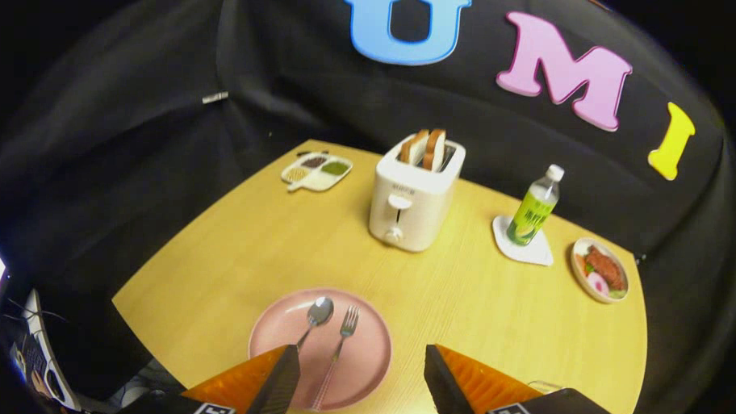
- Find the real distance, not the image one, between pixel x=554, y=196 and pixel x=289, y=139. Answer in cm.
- 91.3 cm
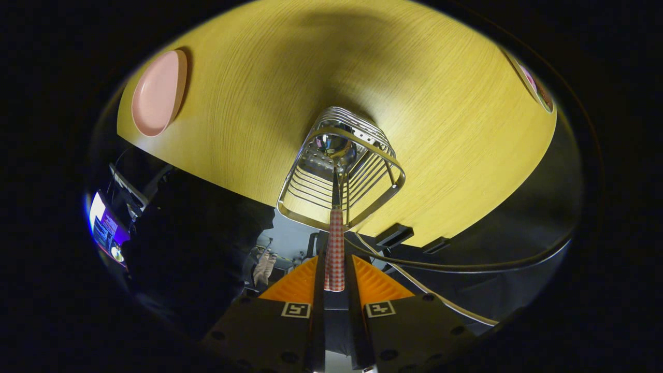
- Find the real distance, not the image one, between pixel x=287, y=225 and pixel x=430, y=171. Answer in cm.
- 124.7 cm
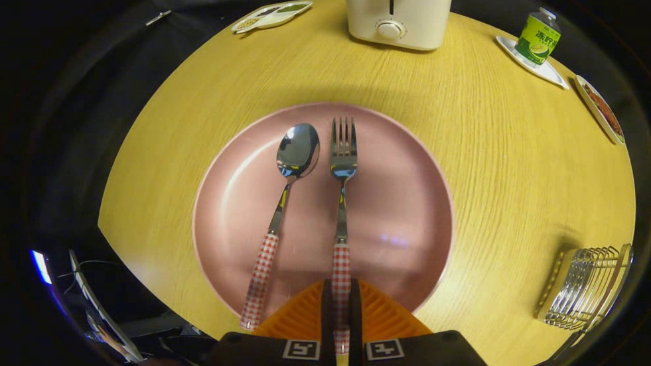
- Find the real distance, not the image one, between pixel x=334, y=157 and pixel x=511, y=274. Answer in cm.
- 20.0 cm
